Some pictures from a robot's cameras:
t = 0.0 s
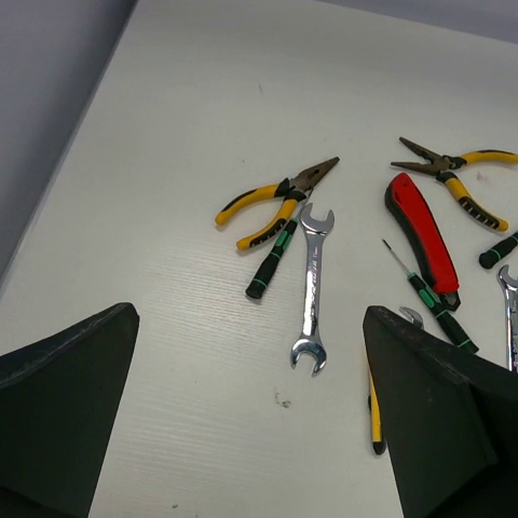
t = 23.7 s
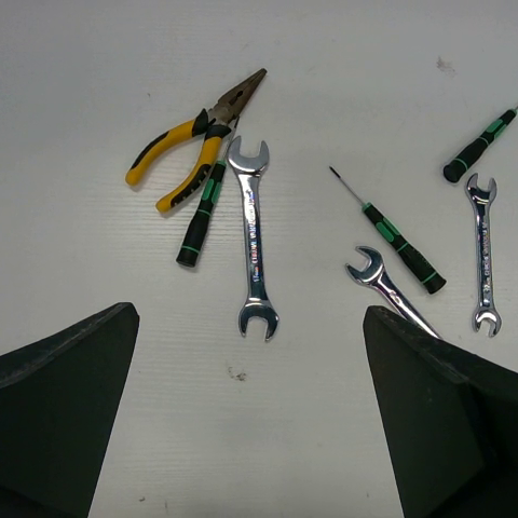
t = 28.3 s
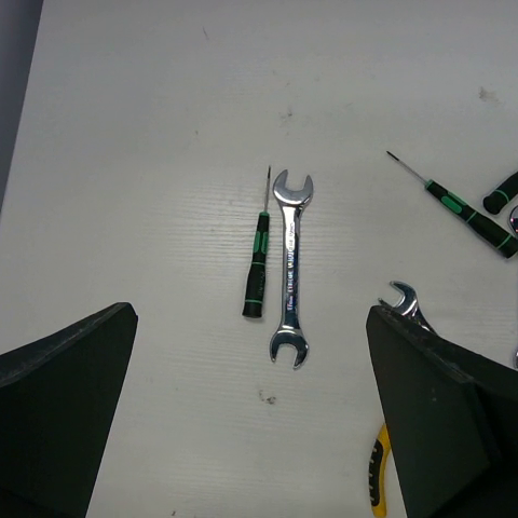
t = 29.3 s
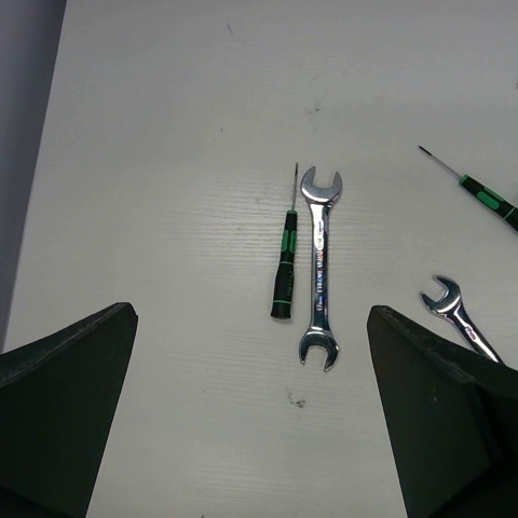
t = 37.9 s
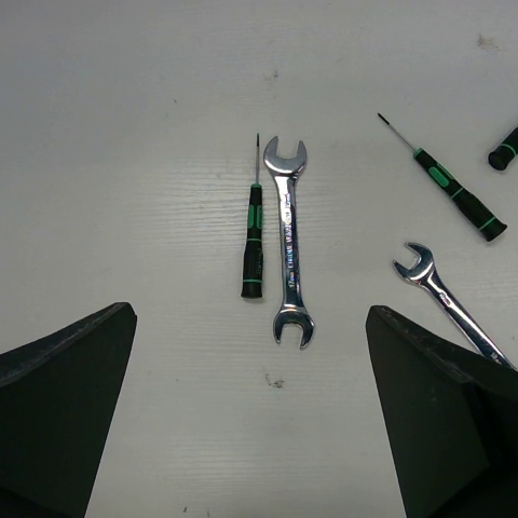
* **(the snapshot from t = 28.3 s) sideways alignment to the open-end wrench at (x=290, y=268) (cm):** 3 right
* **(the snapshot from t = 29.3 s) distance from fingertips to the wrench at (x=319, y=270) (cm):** 23
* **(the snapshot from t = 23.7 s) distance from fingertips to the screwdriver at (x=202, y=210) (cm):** 23
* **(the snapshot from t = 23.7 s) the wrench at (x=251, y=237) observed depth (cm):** 37
